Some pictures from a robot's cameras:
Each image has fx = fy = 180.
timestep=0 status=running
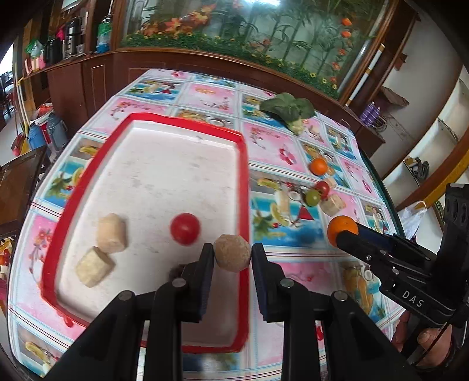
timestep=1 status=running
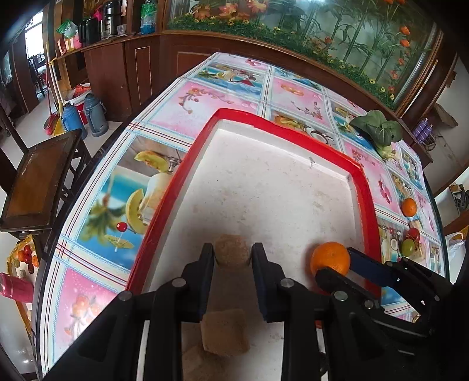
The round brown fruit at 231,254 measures 0.022 metres across.
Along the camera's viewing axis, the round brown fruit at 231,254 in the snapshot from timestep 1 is 0.107 metres out.
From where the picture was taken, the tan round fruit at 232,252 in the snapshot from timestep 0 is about 0.110 metres away.
